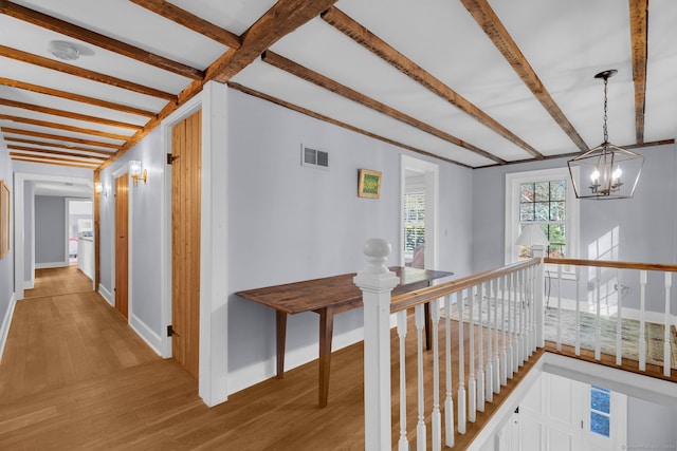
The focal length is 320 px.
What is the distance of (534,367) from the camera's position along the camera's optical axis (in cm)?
271

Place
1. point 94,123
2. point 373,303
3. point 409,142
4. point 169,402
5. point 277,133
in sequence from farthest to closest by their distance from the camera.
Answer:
point 409,142, point 94,123, point 277,133, point 169,402, point 373,303

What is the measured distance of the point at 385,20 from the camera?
5.41ft

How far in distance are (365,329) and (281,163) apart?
1735 millimetres

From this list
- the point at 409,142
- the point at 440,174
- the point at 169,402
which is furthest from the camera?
the point at 440,174

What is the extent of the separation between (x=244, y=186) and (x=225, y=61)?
845mm

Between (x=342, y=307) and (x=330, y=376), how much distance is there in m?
0.75

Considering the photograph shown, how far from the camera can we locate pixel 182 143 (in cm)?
270

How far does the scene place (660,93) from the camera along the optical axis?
2.54m

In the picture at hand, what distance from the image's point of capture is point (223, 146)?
88.3 inches

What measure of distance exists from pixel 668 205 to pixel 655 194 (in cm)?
18

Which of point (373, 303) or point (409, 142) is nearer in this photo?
point (373, 303)

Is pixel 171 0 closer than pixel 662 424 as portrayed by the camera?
Yes

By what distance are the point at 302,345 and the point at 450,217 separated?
127 inches

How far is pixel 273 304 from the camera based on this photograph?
204 centimetres

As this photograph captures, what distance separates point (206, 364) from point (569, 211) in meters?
4.97

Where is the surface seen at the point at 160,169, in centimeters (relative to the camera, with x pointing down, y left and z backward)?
(-53, 167, -299)

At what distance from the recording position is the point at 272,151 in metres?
2.60

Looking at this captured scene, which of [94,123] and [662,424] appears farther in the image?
[662,424]

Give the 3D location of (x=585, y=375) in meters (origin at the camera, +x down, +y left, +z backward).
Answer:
(1.31, -2.15, -2.78)

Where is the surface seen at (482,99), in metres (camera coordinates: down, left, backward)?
(-1.06, -1.22, -2.69)

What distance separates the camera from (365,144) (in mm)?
3492

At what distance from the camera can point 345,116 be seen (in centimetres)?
300
